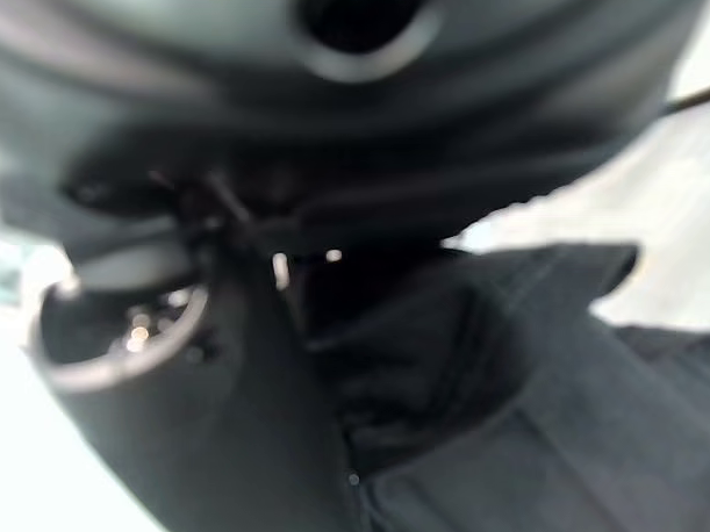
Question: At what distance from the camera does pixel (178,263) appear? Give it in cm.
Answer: 6.8 centimeters

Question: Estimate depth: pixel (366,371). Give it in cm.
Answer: 9.5 centimeters

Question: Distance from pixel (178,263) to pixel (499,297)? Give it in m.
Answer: 0.081 meters

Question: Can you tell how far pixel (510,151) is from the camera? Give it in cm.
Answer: 6.1 centimeters

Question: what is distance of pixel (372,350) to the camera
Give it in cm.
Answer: 9.5 centimeters

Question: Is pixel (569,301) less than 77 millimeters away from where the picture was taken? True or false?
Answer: false

